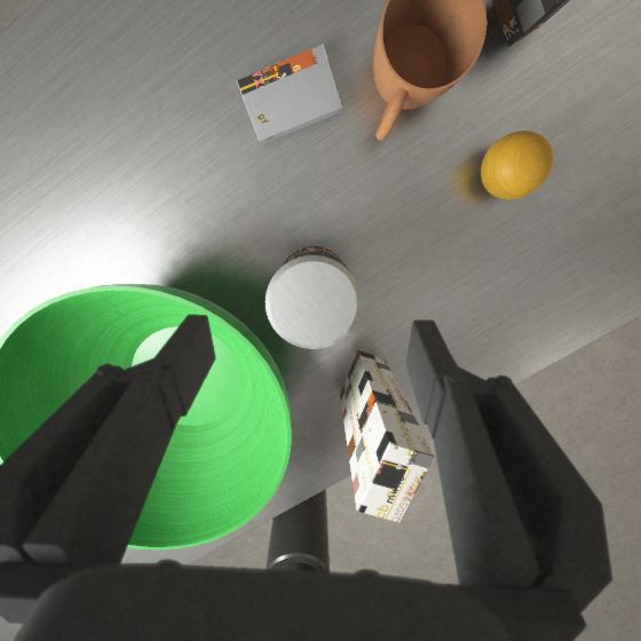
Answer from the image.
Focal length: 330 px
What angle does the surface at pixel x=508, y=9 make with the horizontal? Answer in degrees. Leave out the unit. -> 90
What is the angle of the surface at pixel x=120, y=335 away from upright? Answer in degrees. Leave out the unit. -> 46
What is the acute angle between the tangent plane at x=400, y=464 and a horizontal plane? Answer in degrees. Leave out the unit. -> 0
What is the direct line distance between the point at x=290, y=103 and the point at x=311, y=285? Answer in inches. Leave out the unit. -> 6.9
